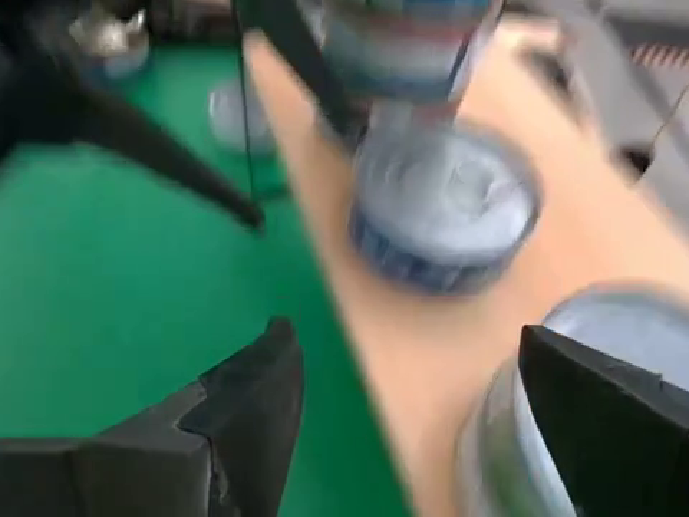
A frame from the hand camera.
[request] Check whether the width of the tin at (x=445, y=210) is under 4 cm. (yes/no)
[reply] No
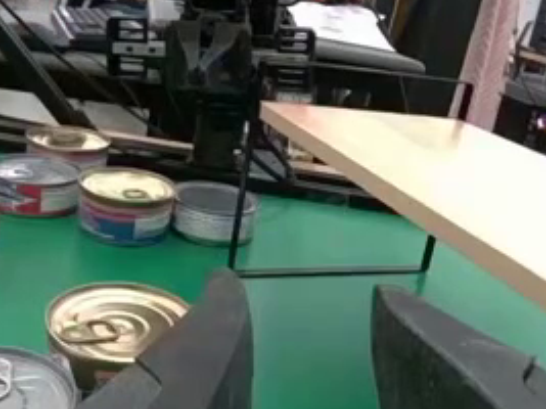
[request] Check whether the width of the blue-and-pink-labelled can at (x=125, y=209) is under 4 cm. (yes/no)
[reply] No
